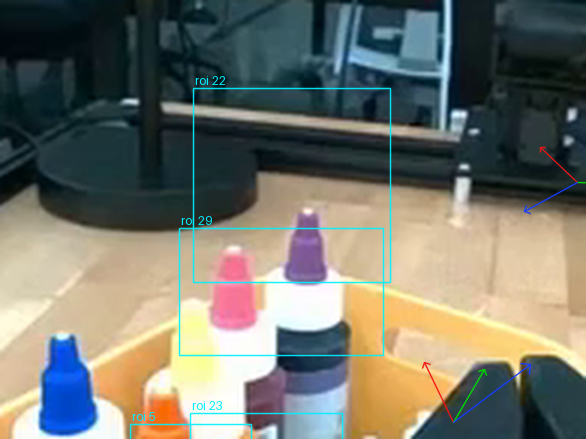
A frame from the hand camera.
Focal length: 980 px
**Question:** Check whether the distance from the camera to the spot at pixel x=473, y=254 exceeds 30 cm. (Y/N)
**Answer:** Y

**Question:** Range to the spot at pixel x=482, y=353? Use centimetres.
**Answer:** I'd estimate 38.6 cm.

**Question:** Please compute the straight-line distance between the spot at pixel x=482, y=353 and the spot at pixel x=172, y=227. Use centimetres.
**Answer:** Estimated: 31.9 cm.

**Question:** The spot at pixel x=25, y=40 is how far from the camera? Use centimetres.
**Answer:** I'd say 259.6 cm.

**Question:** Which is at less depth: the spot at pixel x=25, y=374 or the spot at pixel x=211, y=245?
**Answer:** The nearer one is the spot at pixel x=25, y=374.

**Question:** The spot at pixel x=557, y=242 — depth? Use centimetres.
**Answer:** The spot at pixel x=557, y=242 sits about 65.8 cm away.

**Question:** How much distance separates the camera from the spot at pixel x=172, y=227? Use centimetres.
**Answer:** 66.1 cm from the camera.

